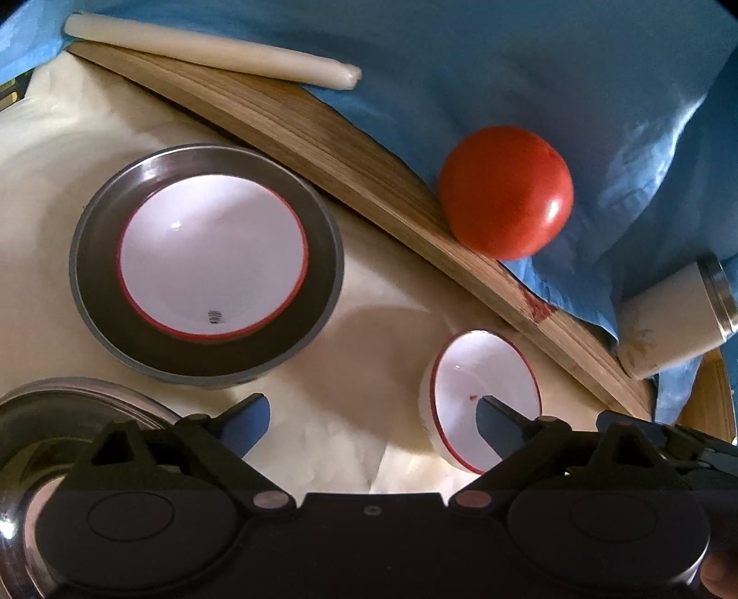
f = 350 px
Relative to the camera, the steel plate at pixel (323, 286) sits at a depth of 154mm.
In camera coordinates, the surface at (533, 52) has a depth of 127mm.
In this image, the depth of the pale stick at pixel (208, 53) is roughly 142mm.
